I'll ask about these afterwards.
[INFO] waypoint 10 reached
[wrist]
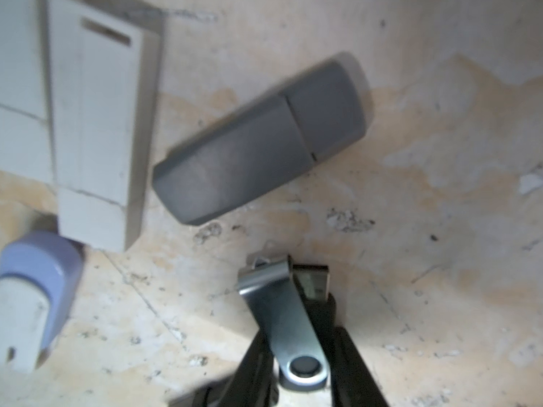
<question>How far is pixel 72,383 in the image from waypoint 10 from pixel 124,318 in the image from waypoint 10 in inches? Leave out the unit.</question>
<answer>2</answer>
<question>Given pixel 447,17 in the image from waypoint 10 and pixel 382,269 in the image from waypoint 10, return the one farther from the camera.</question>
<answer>pixel 382,269 in the image from waypoint 10</answer>
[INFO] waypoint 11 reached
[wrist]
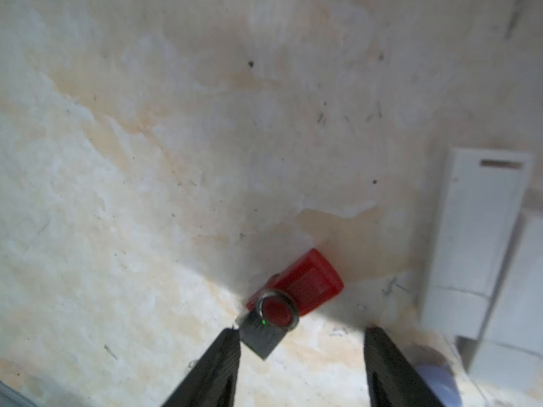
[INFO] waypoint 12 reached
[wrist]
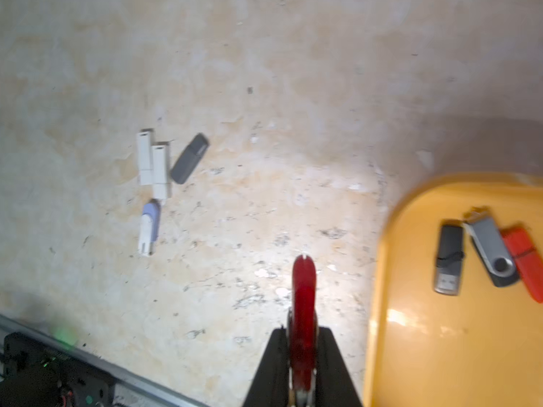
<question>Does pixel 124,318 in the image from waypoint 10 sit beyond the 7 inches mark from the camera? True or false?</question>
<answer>false</answer>
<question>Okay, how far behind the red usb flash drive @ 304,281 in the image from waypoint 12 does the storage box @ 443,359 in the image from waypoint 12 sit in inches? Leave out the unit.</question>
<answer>5</answer>
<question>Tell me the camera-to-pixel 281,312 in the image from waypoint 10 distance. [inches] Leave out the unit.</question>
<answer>3</answer>
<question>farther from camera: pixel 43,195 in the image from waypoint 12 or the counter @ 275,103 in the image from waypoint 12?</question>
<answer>pixel 43,195 in the image from waypoint 12</answer>
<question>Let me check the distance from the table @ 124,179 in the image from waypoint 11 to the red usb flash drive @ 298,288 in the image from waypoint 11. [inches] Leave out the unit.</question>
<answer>3</answer>
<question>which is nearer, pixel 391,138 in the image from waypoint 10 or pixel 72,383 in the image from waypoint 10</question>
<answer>pixel 391,138 in the image from waypoint 10</answer>
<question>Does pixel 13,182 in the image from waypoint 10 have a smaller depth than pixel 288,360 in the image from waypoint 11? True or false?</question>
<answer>true</answer>
